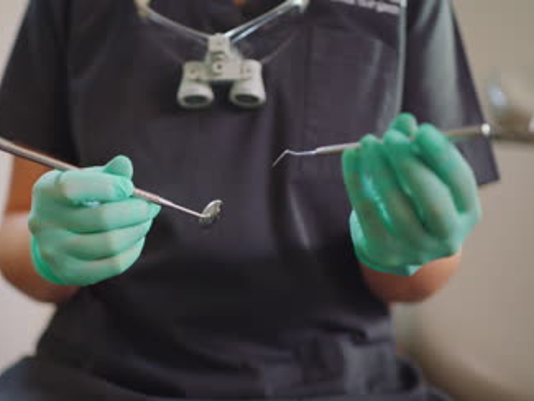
Any idea how wide the green latex glove at (409, 198) is? I need it in cm. Round it. Format: JSON
Answer:
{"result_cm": 9}
Let me know the depth of the green latex glove at (409, 198). I need it in cm. Round it. Format: JSON
Answer:
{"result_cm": 59}
